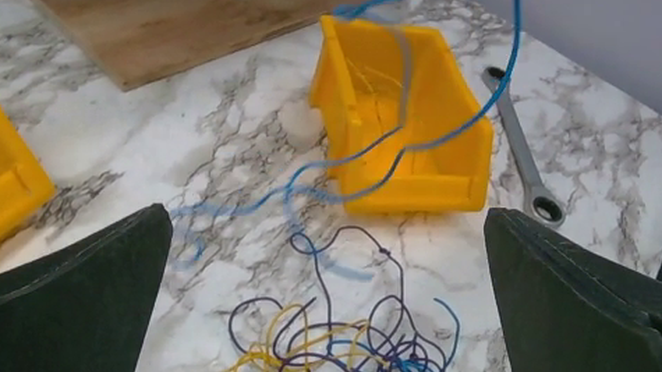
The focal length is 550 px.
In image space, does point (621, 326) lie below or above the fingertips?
below
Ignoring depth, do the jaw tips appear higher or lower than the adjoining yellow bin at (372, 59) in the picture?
lower
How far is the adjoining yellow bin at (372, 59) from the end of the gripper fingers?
15.3 inches
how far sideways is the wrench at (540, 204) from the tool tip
7.1 inches right
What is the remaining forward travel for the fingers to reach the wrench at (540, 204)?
8.2 inches
